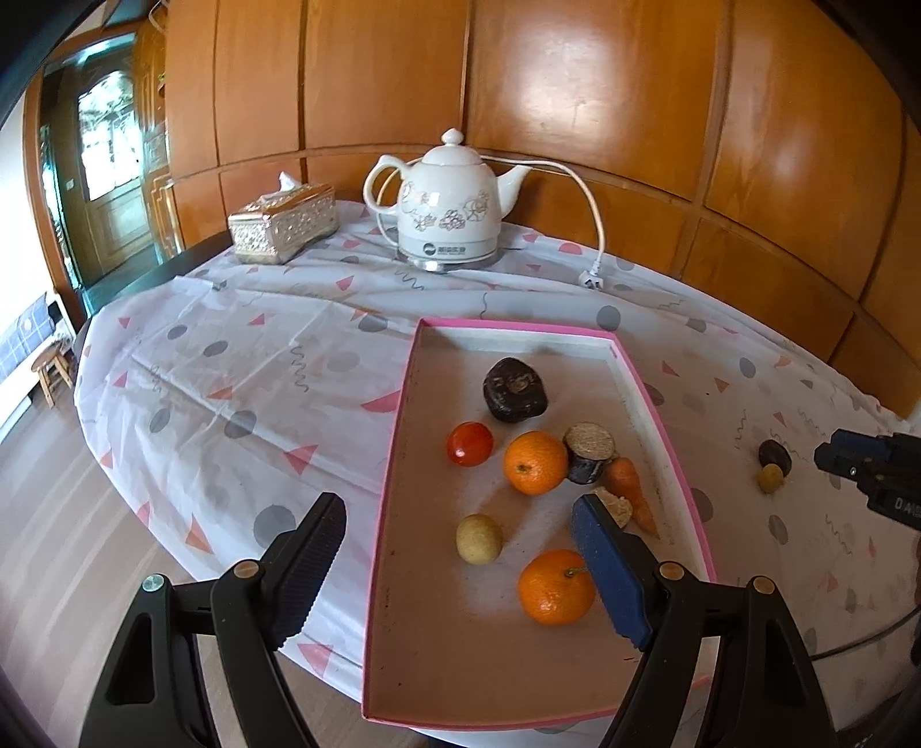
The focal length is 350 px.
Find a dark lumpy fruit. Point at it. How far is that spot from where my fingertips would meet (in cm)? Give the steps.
Where the fingertips would meet: at (457, 492), depth ~ 13.1 cm
Dark lumpy fruit: at (513, 388), depth ~ 25.5 cm
Forward = object depth - fingertip depth = 25.5 - 13.1 = 12.4 cm
Right of the fingertips ~ 4.1 cm
Down from the fingertips ~ -4.4 cm
Distance = sqrt(forward**2 + right**2 + down**2) = sqrt(12.4**2 + 4.1**2 + (-4.4)**2) = 13.8 cm
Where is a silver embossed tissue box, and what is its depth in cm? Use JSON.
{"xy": [282, 222], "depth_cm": 45.2}
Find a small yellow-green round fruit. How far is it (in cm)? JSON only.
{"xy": [479, 537], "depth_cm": 17.5}
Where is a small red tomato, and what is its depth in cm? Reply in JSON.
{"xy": [469, 443], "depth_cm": 22.1}
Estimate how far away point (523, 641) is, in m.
0.153
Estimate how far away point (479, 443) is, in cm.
22.2
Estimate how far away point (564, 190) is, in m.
0.467
